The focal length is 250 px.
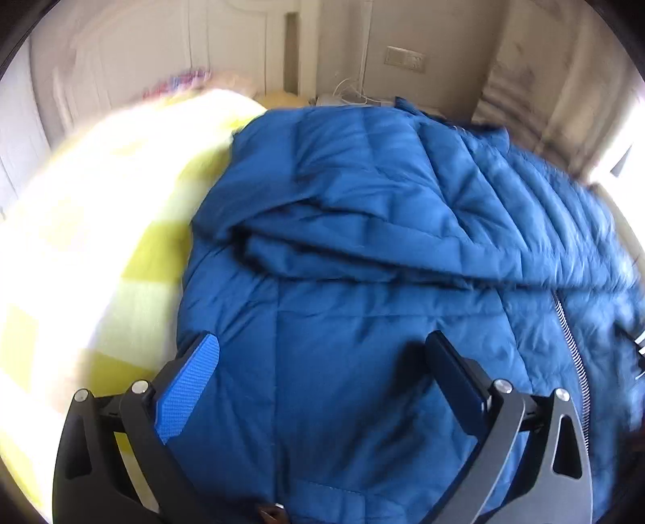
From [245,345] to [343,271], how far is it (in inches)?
2.13

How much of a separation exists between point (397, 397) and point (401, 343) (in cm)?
2.4

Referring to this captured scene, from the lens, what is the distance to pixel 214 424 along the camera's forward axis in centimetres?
8.2

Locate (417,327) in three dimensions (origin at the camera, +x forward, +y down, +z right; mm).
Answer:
(106, 28, 44)

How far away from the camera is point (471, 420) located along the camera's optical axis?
6.1 cm

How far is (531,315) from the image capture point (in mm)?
102

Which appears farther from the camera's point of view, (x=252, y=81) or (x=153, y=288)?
(x=252, y=81)

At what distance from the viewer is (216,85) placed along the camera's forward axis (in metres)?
0.575

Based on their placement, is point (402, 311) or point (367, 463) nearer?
point (367, 463)

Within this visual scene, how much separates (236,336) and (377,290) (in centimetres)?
6.8

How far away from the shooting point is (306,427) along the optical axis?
84 millimetres

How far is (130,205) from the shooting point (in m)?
0.150

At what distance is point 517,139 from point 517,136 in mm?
11

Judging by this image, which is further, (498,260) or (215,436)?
(498,260)

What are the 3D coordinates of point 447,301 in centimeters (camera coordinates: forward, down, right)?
(11.1, 1.8, 6.2)

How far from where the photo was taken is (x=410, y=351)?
10.0 centimetres

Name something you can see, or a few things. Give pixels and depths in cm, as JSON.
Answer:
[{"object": "blue jacket", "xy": [383, 250], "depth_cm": 10.5}]

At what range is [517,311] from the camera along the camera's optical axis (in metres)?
0.105
